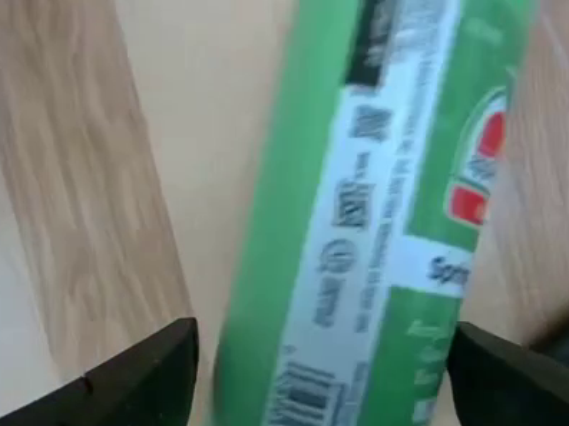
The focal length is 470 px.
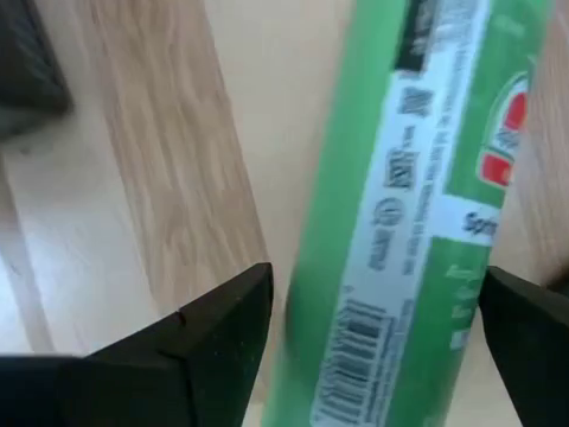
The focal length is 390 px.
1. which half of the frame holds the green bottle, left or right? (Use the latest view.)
Right
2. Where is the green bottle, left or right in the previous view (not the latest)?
Right
